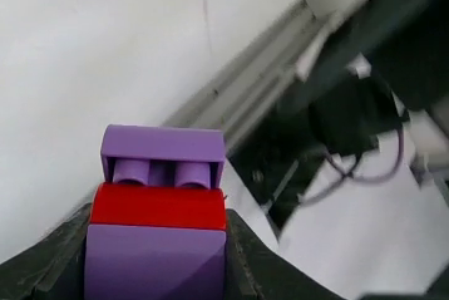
Prompt: If you cut out the red lego at pixel x=121, y=203 and the purple lego at pixel x=193, y=151 and pasted them in a row reversing their left-to-right order, which would be leftmost, the purple lego at pixel x=193, y=151 or the red lego at pixel x=121, y=203?
Response: the purple lego

Prompt: For the red lego at pixel x=121, y=203 to come early in a sideways sweep across the picture, which side should the sweep start on, right or left?
Response: left

Prompt: Calling sorted(objects, key=lambda o: o.y) on pixel coordinates with y pointing down, which is first, the purple lego at pixel x=193, y=151 or the red lego at pixel x=121, y=203?
Response: the purple lego

